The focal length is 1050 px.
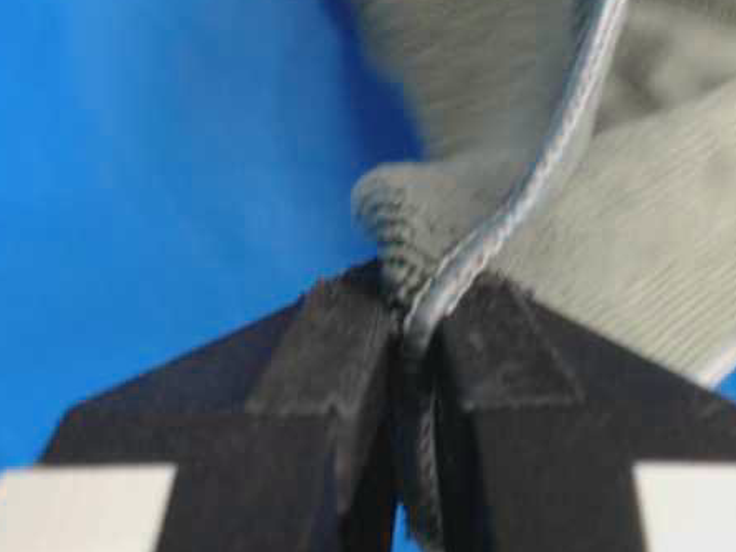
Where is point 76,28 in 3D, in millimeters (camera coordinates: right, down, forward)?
(-98, -84, 356)

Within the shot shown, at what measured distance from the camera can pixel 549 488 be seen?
0.086m

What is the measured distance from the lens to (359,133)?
343 mm

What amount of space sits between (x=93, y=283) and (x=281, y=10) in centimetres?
10.9

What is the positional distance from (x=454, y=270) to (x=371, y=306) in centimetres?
1.2

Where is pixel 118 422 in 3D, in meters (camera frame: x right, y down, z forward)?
(-0.022, 0.013, 0.094)

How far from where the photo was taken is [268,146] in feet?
1.128

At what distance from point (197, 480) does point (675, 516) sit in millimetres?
38

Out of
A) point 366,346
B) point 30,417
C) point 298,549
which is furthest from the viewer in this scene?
point 30,417

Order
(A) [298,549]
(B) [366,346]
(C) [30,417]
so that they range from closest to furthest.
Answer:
(A) [298,549], (B) [366,346], (C) [30,417]

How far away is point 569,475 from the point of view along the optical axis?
0.287 ft

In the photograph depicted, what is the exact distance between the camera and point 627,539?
76 mm

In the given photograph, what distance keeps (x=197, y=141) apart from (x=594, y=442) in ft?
0.896

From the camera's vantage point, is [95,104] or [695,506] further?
[95,104]

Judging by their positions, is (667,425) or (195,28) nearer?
(667,425)

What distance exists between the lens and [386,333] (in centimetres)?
12.3

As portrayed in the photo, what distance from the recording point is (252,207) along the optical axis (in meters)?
0.341

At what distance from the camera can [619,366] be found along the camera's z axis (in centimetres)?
10.4

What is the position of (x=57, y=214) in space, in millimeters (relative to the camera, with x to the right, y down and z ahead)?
(-101, -20, 344)

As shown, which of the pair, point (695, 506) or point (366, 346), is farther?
point (366, 346)

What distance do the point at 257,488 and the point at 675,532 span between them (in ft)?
0.107

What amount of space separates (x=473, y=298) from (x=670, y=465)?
4.6 centimetres

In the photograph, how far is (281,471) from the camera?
89 mm
